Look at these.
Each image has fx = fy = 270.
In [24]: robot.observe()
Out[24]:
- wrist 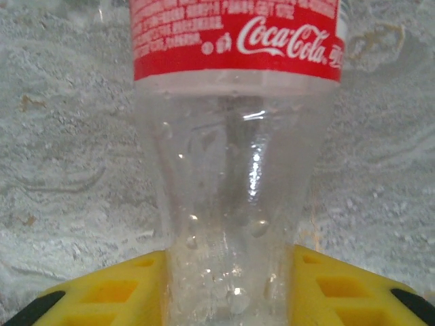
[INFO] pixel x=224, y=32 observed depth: 6.1 cm
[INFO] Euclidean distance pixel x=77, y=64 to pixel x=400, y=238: 16.8 cm
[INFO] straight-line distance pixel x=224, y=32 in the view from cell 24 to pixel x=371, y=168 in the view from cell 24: 8.9 cm
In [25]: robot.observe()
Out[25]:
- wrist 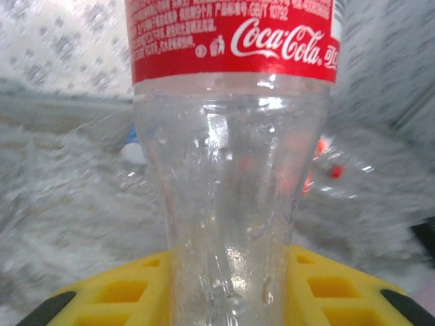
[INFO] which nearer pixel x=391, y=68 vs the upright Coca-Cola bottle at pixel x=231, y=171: The upright Coca-Cola bottle at pixel x=231, y=171
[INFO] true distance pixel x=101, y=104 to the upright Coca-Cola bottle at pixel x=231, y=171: 56.4 cm
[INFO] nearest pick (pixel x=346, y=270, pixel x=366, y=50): Pixel x=346, y=270
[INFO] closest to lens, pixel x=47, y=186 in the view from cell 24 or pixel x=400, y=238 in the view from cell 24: Pixel x=400, y=238 in the view from cell 24
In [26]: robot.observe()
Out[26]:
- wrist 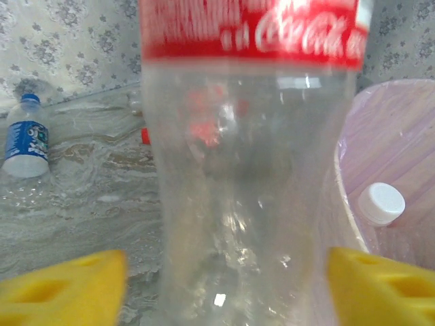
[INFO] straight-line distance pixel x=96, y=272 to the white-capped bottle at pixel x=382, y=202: 21.6 cm
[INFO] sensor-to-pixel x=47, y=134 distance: 46.1 cm
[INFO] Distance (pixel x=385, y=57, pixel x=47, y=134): 81.3 cm
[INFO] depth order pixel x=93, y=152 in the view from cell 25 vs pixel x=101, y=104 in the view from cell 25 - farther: Pixel x=101, y=104 in the view from cell 25
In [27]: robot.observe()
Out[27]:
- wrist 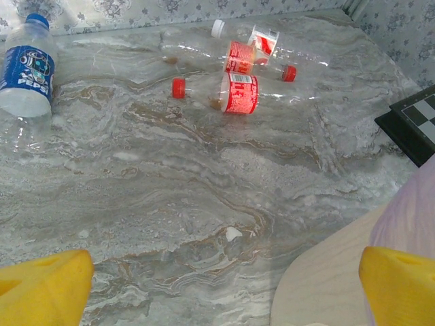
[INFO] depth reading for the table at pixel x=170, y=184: 36.3 cm
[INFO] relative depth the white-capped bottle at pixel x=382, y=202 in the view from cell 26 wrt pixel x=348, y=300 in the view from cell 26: 13.5 cm
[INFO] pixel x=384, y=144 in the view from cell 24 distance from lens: 11.1 cm
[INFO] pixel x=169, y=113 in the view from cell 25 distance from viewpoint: 7.6 cm
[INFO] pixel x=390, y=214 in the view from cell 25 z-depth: 58.1 cm
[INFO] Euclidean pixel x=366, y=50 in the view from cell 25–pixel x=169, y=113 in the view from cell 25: 71.7 cm
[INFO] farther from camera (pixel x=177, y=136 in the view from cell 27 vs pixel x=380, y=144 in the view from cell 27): Pixel x=380, y=144 in the view from cell 27
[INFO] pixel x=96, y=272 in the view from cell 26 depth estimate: 7.4 cm
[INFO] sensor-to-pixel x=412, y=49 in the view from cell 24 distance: 10.5 cm
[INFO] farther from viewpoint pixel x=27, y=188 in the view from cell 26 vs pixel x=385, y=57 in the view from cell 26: Pixel x=385, y=57 in the view from cell 26
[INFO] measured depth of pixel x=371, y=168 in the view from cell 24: 11.4 cm
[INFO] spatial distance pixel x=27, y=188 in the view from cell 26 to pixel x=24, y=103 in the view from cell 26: 16.2 cm
